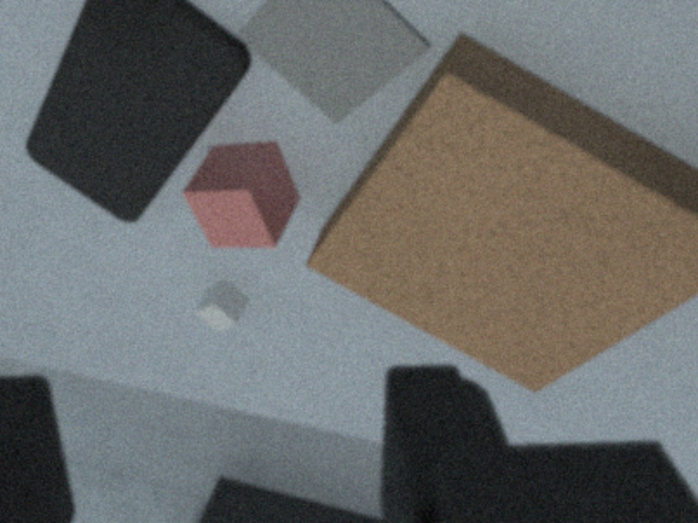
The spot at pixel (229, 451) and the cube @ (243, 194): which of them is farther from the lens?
the spot at pixel (229, 451)

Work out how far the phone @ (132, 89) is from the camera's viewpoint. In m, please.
0.322 m

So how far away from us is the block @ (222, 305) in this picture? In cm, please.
41.6 cm

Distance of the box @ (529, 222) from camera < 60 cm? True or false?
true

